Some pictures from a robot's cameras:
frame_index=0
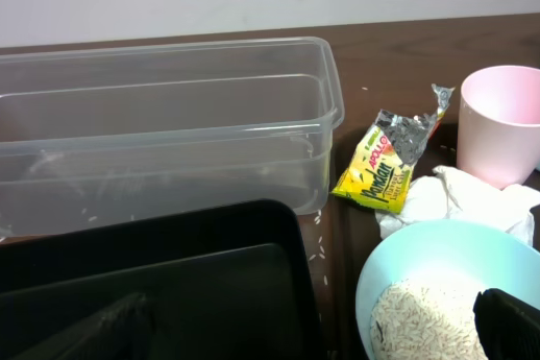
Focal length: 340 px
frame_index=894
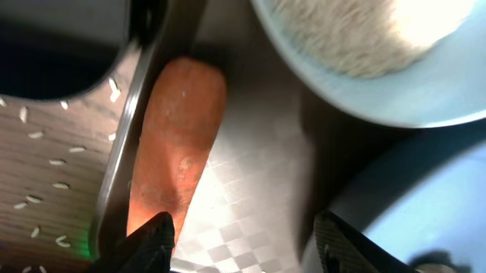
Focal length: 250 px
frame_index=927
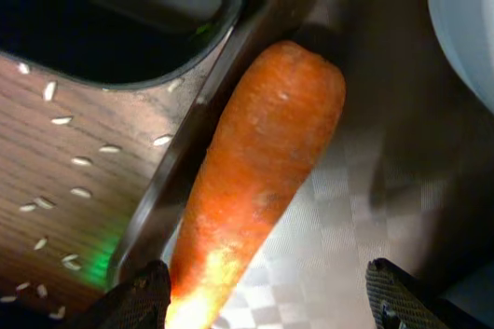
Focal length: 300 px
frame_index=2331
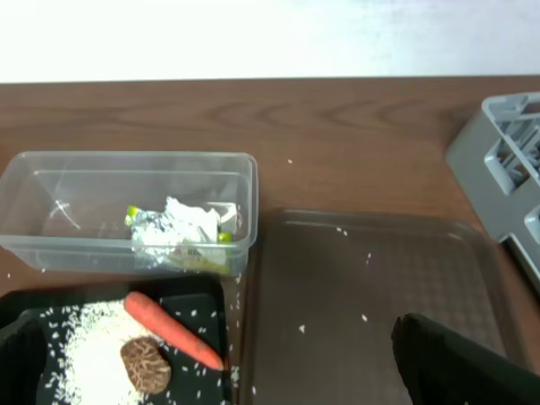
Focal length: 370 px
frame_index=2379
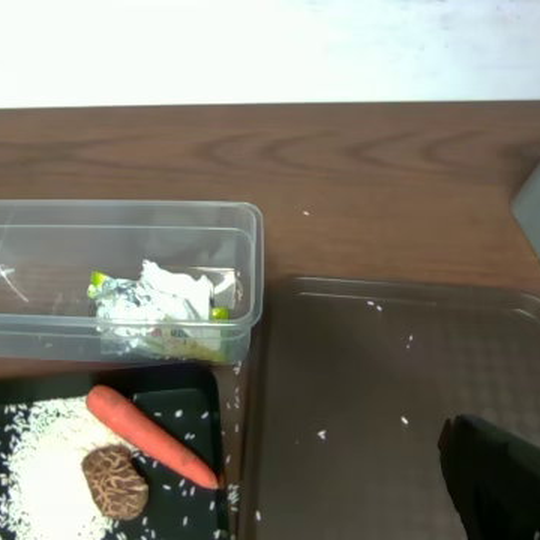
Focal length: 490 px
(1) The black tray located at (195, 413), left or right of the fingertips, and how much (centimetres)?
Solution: 1.5 centimeters left
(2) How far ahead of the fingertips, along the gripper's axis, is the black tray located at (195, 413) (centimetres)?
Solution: 27.0 centimeters
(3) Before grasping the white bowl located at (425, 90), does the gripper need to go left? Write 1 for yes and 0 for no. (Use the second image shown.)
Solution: 0
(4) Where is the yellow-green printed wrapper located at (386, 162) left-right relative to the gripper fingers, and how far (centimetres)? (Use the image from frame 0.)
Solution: 6.1 centimeters right
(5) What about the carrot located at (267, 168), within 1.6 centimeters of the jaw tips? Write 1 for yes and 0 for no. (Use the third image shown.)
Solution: 0
